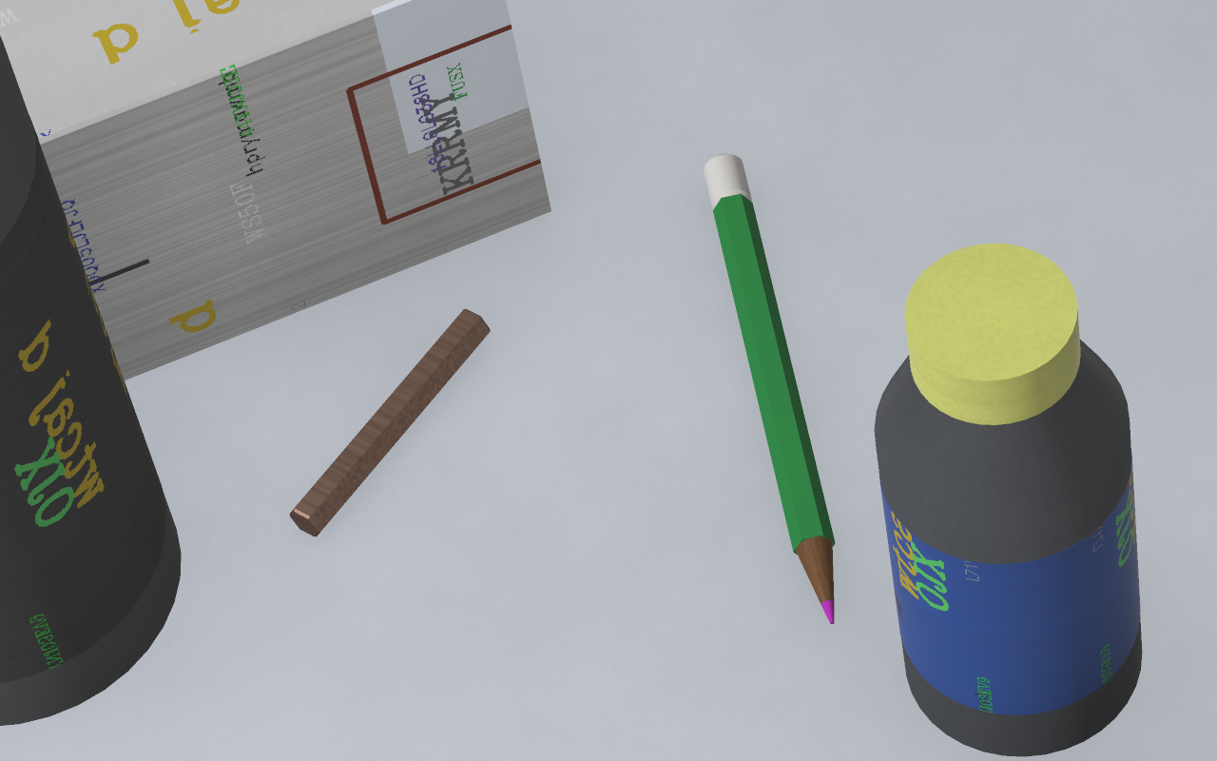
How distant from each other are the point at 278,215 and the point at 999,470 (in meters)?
0.193

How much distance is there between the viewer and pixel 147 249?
2.949ft

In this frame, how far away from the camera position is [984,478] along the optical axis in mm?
780

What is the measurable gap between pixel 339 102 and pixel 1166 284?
17.3 centimetres

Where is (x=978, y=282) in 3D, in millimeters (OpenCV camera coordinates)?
(65, -17, 776)

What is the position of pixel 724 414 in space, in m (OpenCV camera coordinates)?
(0.024, 0.007, 0.902)

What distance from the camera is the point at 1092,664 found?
827 millimetres

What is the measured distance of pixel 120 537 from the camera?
0.859 metres

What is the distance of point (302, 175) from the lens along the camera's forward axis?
0.900m

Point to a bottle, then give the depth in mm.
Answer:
[1009, 508], 783 mm

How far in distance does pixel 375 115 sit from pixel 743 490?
10.6cm

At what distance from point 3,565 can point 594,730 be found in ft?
0.388

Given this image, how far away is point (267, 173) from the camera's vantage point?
896mm

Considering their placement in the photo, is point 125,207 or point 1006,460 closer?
point 1006,460

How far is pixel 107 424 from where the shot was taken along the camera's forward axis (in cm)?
84.2

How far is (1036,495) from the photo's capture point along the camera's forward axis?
0.782 meters

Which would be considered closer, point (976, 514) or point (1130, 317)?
point (976, 514)

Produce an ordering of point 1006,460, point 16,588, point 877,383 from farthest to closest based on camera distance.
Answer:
point 877,383
point 16,588
point 1006,460
